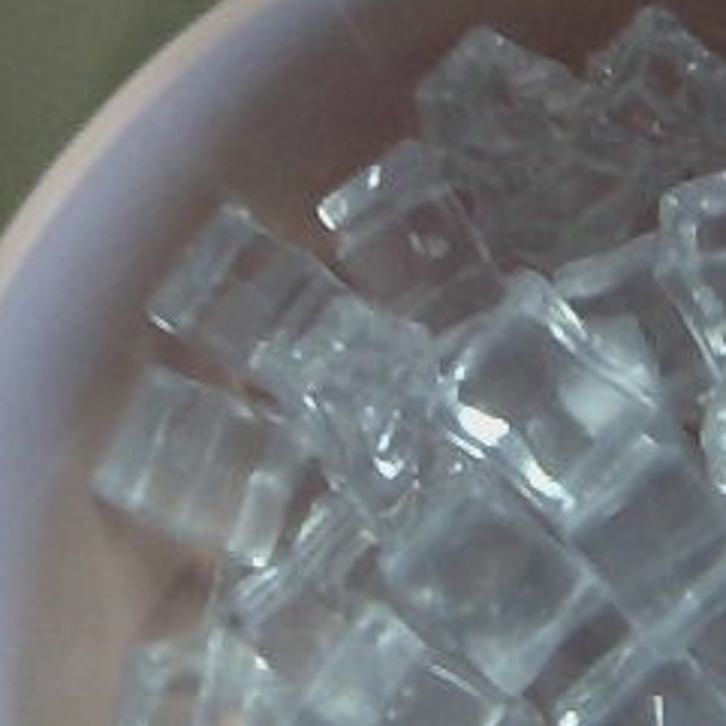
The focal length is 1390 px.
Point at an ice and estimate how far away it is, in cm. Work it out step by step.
Position in the image: (212, 474)
Opposite edges: (118, 425), (286, 506)
Apparent size = √((286 - 118)² + (506 - 425)²) = 187 px
True size ≈ 2.9 cm
Depth = focal length · true size / apparent size = 1390 · 2.9 / 187 = 21.6 cm
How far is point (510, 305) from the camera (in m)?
0.206
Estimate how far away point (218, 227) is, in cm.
20.7
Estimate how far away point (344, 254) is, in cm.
21.5
